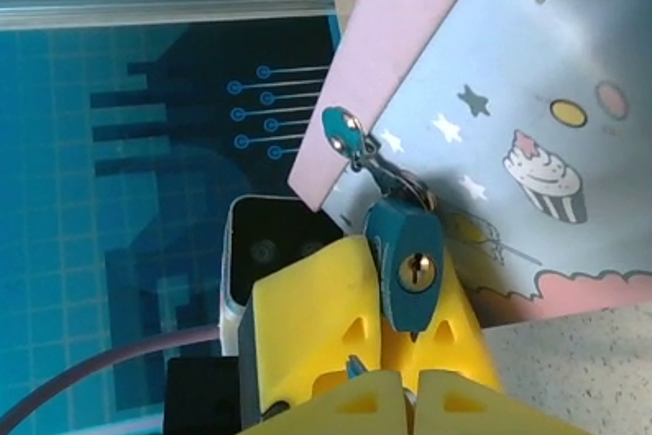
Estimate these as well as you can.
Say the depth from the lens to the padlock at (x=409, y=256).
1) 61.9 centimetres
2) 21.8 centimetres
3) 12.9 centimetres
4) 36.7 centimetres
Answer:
3
